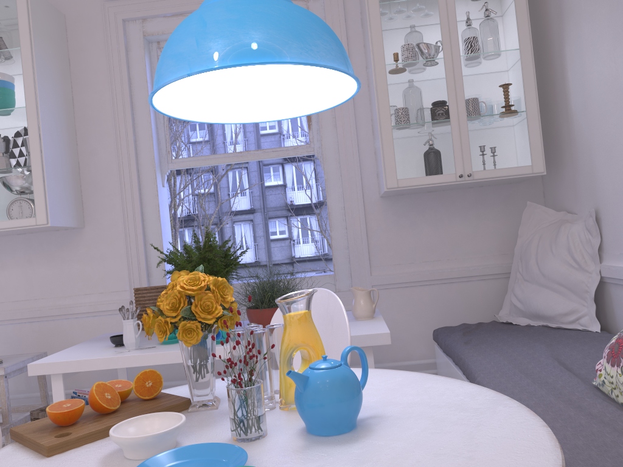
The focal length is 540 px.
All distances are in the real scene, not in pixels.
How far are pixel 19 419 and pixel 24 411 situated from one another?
0.29 m

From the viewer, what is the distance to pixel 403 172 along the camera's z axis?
2.78m

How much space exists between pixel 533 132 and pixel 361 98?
0.99 metres

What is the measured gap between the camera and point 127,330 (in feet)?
7.76

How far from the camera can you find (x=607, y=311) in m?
2.50

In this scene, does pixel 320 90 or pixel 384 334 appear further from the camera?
pixel 384 334

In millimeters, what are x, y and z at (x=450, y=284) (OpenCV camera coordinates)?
(813, 297, 3154)

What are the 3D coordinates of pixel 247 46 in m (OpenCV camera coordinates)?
(-0.14, -0.42, 1.20)

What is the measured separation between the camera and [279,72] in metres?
1.69

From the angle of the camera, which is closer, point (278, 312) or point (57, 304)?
point (278, 312)

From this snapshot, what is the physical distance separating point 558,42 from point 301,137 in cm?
150

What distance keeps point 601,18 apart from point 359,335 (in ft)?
5.54

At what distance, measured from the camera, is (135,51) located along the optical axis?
3.32 metres

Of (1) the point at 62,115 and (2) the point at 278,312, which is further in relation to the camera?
(1) the point at 62,115

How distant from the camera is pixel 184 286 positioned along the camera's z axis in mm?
1226

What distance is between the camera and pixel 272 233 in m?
6.58

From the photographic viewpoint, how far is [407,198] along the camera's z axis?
317 cm

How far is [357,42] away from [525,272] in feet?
5.34

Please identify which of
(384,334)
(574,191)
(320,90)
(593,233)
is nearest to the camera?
(320,90)

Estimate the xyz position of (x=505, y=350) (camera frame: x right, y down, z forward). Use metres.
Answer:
(0.81, 0.49, 2.24)

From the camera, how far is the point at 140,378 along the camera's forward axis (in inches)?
54.2

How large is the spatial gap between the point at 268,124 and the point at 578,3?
1.78 meters

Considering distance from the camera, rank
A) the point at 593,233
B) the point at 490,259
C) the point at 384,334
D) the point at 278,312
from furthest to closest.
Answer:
the point at 490,259, the point at 593,233, the point at 384,334, the point at 278,312
